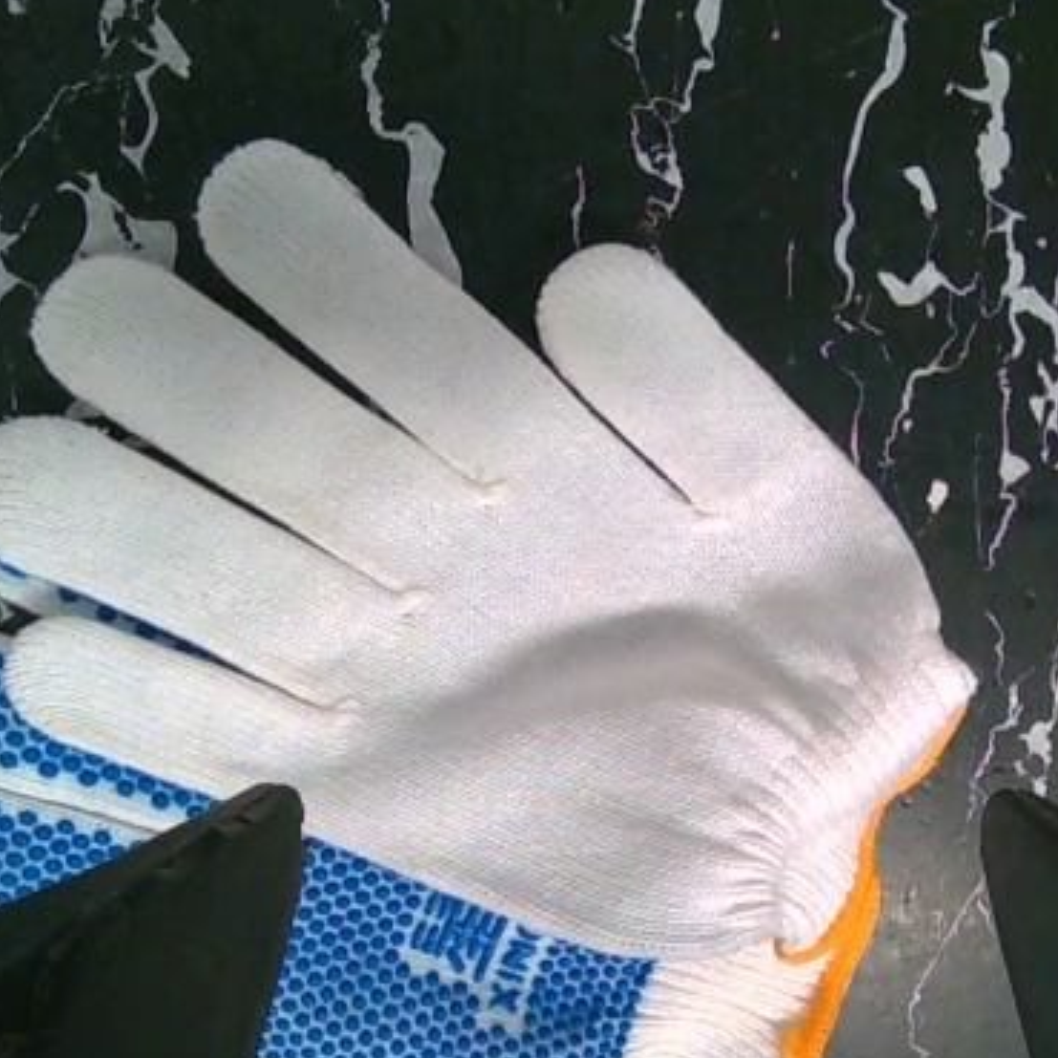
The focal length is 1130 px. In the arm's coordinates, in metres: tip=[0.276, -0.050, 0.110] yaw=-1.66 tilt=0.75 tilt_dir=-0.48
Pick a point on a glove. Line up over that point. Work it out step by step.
Glove: pixel (600, 663)
Spot straight below the gripper: (515, 695)
Gap right in the image ≈ 0.018 m
Gap up in the image ≈ 0.005 m
Image right, in the arm's axes = (cos(yaw), sin(yaw)) = (cos(-1.66), sin(-1.66)) = (-0.089, -0.996)
Image up, in the arm's axes = (-sin(yaw), cos(yaw)) = (0.996, -0.089)
Move = gap right × image right + gap up × image up = 0.018 × (-0.089, -0.996) + 0.005 × (0.996, -0.089) = (0.003, -0.018) m
New position = tip + move = (0.276, -0.050) + (0.003, -0.018) = (0.279, -0.068) m
Distance to move = √(0.003² + (-0.018)²) = 0.018 m
Already lined up (within 0.02 m)? 0.018 < 0.02, so yes
